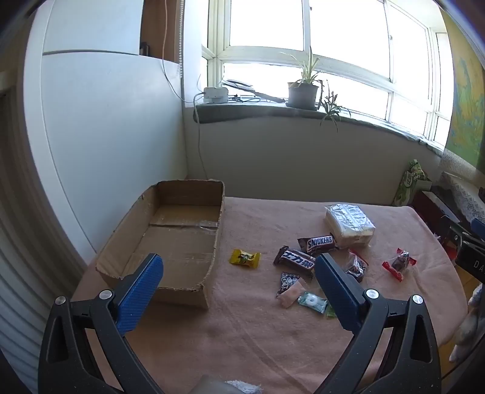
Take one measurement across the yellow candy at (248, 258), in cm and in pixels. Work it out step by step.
Actual span ≈ 4.8 cm
Edge pixels: (231, 255), (259, 261)
Span in pixels = sqrt((259 - 231)^2 + (261 - 255)^2) = 29 px
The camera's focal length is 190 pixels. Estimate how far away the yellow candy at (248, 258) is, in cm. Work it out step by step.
Distance = focal length * actual span / span in pixels = 190 * 4.8 / 29 = 31.4 cm
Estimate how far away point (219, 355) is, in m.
0.166
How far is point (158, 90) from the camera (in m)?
0.482
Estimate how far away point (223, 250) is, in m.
0.320
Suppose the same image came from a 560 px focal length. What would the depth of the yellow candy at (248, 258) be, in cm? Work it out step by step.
Distance = focal length * actual span / span in pixels = 560 * 4.8 / 29 = 92.7 cm
